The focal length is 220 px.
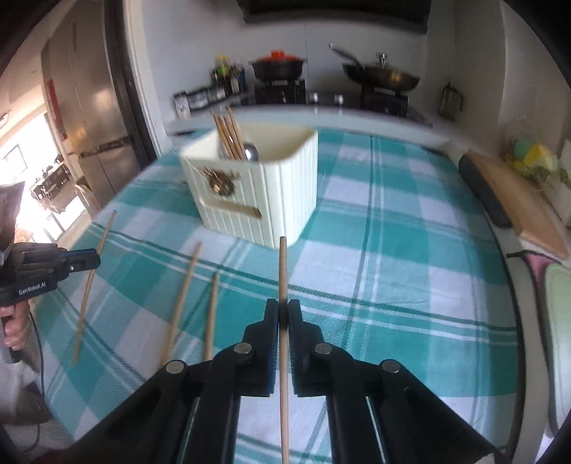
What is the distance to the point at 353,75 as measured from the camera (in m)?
0.601

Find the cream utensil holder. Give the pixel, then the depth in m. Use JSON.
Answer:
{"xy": [271, 193], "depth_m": 0.224}

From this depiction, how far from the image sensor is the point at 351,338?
20.5 cm

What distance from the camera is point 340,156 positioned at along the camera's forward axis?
0.467m

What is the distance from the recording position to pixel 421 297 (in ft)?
0.735

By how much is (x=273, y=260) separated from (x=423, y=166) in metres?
0.447

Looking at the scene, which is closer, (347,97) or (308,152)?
(308,152)

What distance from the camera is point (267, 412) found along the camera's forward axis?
16.1 centimetres

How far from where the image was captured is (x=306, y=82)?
3.028 feet

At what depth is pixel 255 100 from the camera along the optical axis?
0.755 meters

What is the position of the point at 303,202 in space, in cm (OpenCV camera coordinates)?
(2.8, -5.6, 27.9)

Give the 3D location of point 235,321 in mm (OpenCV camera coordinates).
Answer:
(-51, 83, 228)

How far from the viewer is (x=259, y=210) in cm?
25.0

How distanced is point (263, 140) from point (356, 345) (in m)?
0.305

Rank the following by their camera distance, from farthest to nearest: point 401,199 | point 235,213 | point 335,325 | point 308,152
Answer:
point 401,199 → point 235,213 → point 308,152 → point 335,325

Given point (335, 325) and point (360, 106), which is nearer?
point (335, 325)

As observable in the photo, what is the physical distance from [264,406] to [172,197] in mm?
404

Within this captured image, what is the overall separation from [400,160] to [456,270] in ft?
1.082
